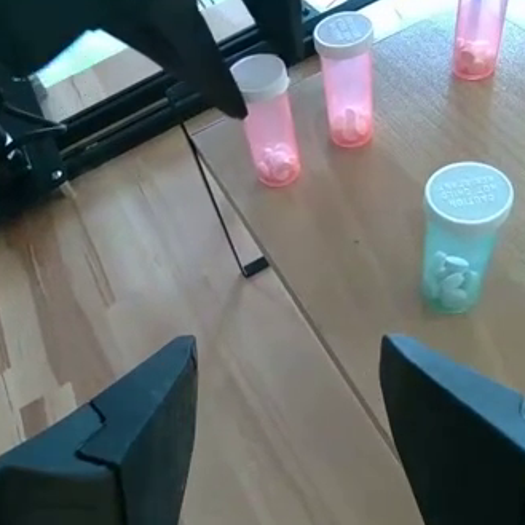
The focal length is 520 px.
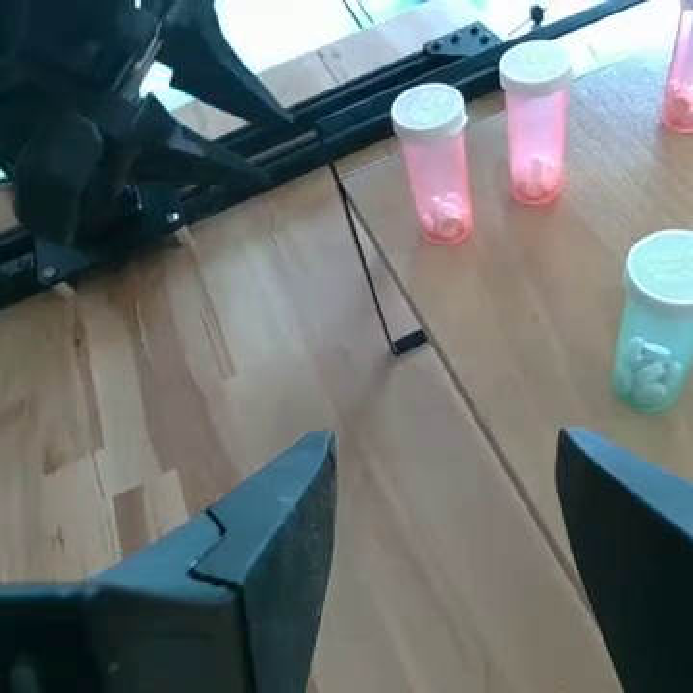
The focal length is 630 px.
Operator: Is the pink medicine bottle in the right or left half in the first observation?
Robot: right
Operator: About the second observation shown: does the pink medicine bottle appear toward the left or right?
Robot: right
